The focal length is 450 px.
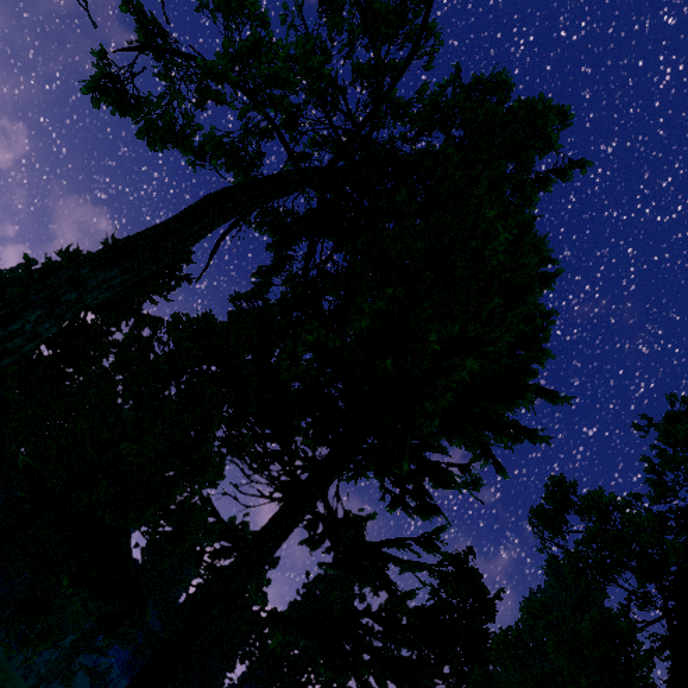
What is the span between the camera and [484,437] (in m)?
25.3

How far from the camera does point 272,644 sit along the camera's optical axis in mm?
17717

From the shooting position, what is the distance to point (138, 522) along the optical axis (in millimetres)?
14544

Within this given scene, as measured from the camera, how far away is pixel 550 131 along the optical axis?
1021 inches

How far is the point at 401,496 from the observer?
105 ft

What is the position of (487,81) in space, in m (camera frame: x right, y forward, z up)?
(10.75, 36.09, 19.88)

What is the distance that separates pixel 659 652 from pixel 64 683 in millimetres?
81927

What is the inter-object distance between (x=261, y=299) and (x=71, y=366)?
10.4m

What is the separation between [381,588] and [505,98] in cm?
3737

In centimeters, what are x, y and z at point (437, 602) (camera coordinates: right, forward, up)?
(508, 2460, -1445)

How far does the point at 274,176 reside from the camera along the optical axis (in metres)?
18.8

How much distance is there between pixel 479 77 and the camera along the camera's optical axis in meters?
38.2

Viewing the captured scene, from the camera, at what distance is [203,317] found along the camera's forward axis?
71.1 feet

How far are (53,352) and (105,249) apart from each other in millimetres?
6940

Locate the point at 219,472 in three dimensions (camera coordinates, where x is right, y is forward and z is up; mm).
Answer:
(-5739, 19717, -5918)

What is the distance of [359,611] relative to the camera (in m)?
21.0

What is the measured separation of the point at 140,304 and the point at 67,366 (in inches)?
156
